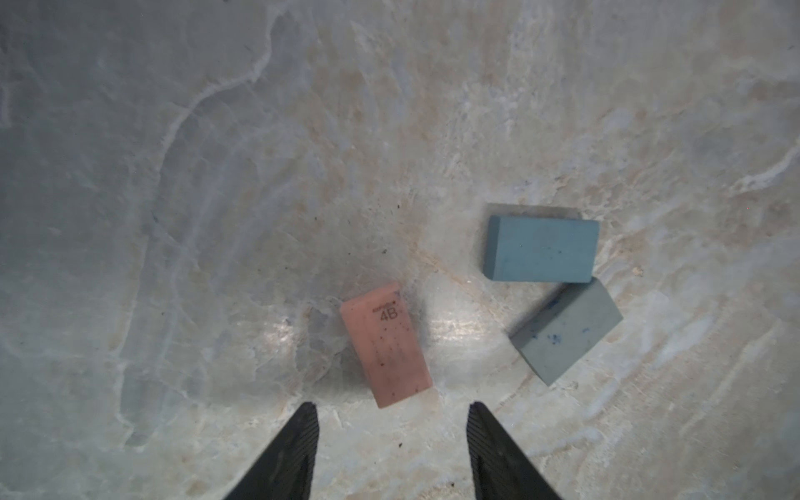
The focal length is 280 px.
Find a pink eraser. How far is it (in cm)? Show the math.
Location: (381, 332)
Edges: (367, 292), (407, 397)
Size in the image = sqrt((407 - 367)**2 + (397 - 292)**2) = 112 px
True size ~ 4.5 cm
Depth = focal length * true size / size in the image = 280 * 4.5 / 112 = 11.2 cm
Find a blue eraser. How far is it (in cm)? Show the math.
Location: (534, 248)
Edges: (486, 247), (595, 253)
Size in the image = sqrt((595 - 486)**2 + (253 - 247)**2) = 109 px
True size ~ 4.6 cm
Depth = focal length * true size / size in the image = 280 * 4.6 / 109 = 11.8 cm
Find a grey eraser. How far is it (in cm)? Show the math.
Location: (581, 315)
Edges: (528, 363), (607, 291)
Size in the image = sqrt((607 - 528)**2 + (363 - 291)**2) = 107 px
True size ~ 4.5 cm
Depth = focal length * true size / size in the image = 280 * 4.5 / 107 = 11.8 cm
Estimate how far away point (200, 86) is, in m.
0.094
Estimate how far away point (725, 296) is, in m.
0.142
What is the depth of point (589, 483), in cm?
15.3
